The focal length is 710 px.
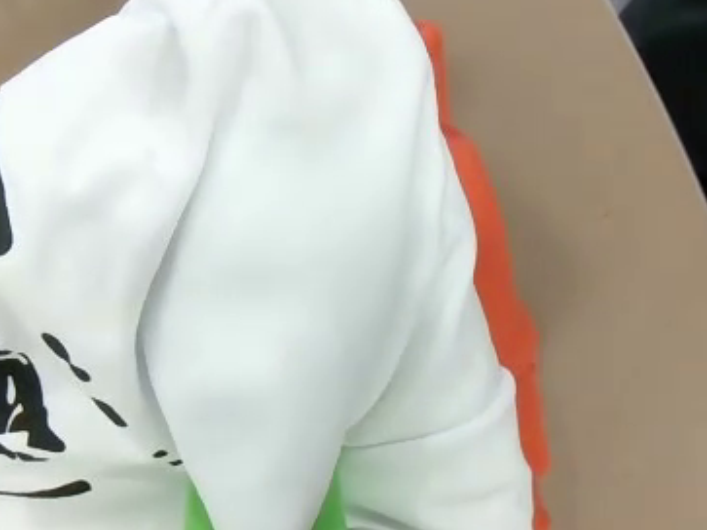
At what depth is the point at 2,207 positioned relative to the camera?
0.114 m

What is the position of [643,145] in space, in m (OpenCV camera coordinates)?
(0.123, -0.052, 0.282)

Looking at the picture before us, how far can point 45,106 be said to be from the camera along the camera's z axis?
115 millimetres

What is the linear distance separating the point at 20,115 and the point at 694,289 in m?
0.273

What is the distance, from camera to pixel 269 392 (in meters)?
0.115

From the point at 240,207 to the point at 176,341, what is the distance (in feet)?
0.081

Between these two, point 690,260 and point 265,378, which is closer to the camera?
point 265,378

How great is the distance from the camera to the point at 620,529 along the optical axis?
0.958ft

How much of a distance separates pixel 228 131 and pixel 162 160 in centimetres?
1.2

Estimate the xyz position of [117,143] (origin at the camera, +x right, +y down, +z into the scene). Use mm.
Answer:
(-39, -21, 113)

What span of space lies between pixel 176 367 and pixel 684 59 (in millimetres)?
512

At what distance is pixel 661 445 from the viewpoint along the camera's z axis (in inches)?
11.45

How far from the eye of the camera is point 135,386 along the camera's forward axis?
0.119 metres

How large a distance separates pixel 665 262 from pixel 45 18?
278 millimetres

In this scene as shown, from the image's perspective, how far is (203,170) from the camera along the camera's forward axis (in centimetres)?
11.5

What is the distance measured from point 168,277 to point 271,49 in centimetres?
4.4

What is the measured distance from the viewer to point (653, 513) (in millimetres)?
293

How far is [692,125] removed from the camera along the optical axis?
1.670 ft

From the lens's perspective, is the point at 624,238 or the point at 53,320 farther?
the point at 624,238

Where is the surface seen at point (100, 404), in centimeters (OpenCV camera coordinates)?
(-4.6, 2.5, 12.3)

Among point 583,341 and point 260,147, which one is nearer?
point 260,147
